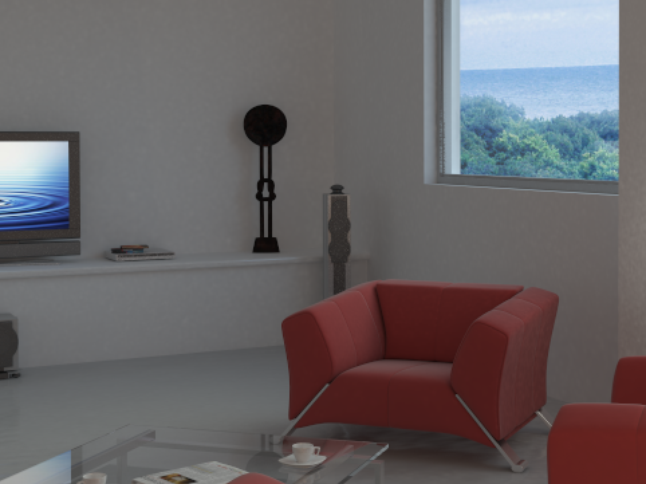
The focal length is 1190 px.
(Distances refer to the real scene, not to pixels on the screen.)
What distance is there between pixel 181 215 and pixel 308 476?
4.98 meters

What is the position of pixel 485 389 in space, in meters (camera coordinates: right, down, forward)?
(0.74, 0.66, 5.38)

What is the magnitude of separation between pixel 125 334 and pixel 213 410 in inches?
72.0

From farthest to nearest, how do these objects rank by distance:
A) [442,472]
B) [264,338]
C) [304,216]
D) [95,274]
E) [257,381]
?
[304,216]
[264,338]
[95,274]
[257,381]
[442,472]

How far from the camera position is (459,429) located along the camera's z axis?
5450 mm

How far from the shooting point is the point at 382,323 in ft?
20.7

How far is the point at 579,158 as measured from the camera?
6768 mm

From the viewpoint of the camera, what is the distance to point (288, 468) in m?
4.43

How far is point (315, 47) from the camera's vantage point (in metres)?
9.43

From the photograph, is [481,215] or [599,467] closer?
[599,467]

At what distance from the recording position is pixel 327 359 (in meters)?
5.73

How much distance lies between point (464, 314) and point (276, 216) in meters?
3.52

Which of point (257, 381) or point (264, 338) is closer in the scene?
point (257, 381)

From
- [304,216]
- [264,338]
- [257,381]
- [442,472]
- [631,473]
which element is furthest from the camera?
[304,216]

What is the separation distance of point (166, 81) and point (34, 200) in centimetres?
135

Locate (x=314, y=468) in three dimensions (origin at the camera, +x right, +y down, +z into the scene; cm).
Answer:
(-3, 83, 442)

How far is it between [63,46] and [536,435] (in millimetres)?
4589

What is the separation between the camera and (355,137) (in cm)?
918

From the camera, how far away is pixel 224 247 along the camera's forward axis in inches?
364

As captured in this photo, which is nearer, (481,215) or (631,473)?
(631,473)

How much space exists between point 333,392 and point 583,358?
1.67 m

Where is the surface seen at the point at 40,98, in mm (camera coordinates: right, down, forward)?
(-2008, -1028, 8592)

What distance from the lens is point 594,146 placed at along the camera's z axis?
6.64 meters
